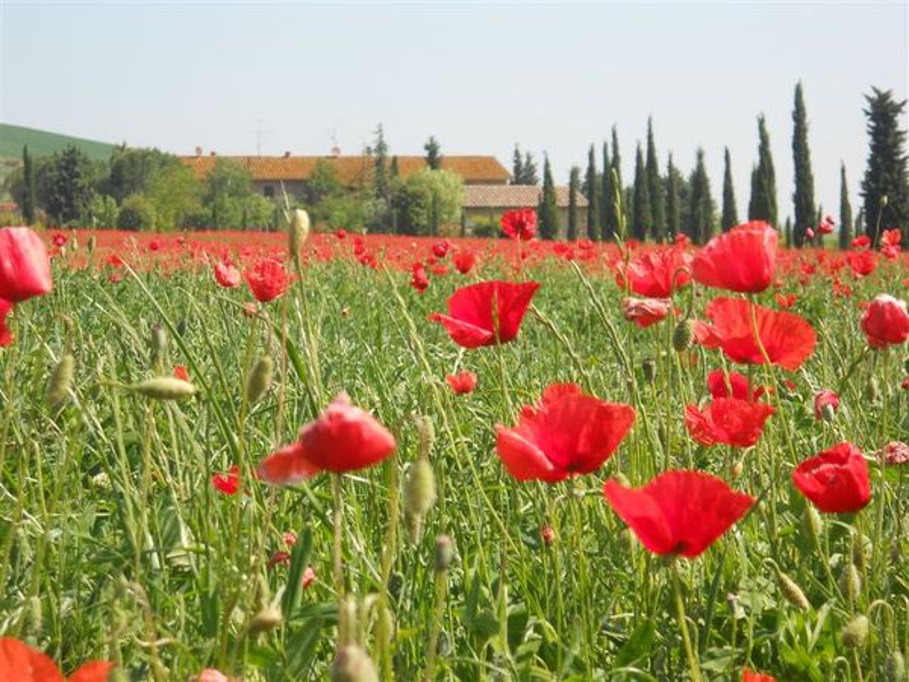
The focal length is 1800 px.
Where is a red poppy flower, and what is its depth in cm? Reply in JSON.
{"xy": [677, 511], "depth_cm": 79.6}
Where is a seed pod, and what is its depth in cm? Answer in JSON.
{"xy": [164, 388], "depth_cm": 79.4}
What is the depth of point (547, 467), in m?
0.803
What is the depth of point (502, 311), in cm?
83.5
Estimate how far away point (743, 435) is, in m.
0.831
